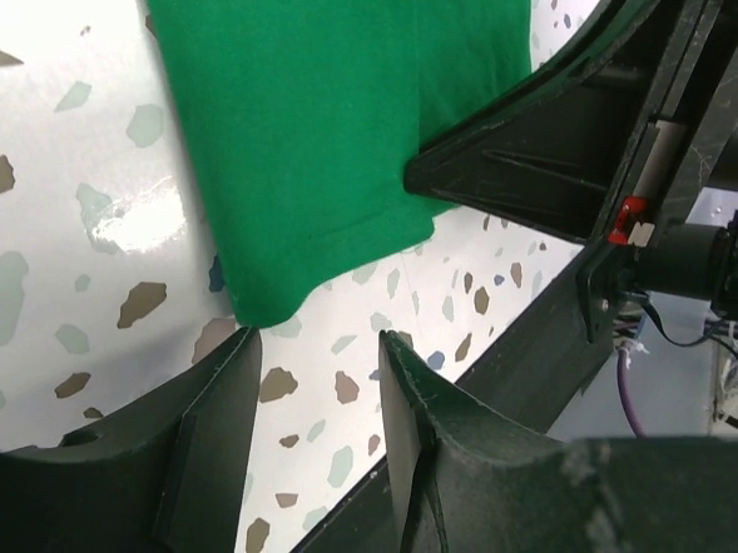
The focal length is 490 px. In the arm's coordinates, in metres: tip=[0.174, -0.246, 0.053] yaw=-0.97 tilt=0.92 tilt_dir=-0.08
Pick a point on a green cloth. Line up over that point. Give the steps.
Green cloth: at (316, 65)
Spot straight below the gripper: (253, 309)
Error right in the image ≈ 0.027 m
Error up in the image ≈ 0.088 m
Image right, in the arm's axes = (cos(yaw), sin(yaw)) = (cos(-0.97), sin(-0.97)) = (0.565, -0.825)
Image up, in the arm's axes = (-sin(yaw), cos(yaw)) = (0.825, 0.565)
Move = error right × image right + error up × image up = 0.027 × (0.565, -0.825) + 0.088 × (0.825, 0.565) = (0.088, 0.027) m
Goal = tip + move = (0.174, -0.246) + (0.088, 0.027) = (0.262, -0.219) m
Distance to move = √(0.088² + 0.027²) = 0.092 m
Already lined up (within 0.02 m)? 0.092 ≥ 0.02, so no
